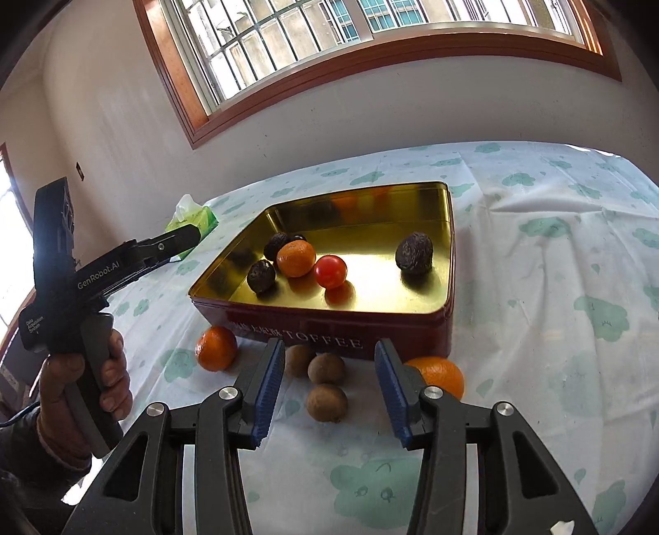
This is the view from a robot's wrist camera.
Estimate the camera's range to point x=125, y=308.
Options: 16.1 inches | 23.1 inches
16.1 inches
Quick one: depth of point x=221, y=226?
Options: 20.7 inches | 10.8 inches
20.7 inches
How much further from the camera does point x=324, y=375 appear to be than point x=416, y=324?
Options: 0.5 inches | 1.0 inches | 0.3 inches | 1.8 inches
1.0 inches
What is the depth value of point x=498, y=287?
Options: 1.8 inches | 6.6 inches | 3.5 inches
6.6 inches
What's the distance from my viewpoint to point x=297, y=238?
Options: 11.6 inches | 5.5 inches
11.6 inches
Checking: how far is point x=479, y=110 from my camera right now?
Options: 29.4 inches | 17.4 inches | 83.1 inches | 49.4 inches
17.4 inches
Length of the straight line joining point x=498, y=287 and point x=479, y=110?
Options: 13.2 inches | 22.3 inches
22.3 inches
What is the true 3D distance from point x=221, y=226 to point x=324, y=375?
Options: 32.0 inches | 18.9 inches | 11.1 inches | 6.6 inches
18.9 inches
